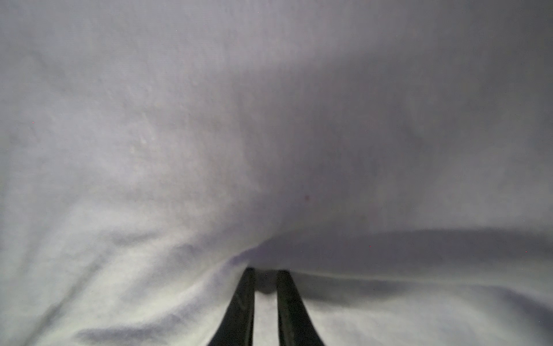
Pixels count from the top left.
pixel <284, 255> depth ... 93 mm
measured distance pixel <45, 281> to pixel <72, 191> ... 62 mm
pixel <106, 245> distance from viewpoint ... 100 mm
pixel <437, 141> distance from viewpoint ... 74 mm
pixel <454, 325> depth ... 90 mm
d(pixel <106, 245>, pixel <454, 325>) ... 173 mm
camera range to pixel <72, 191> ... 94 mm
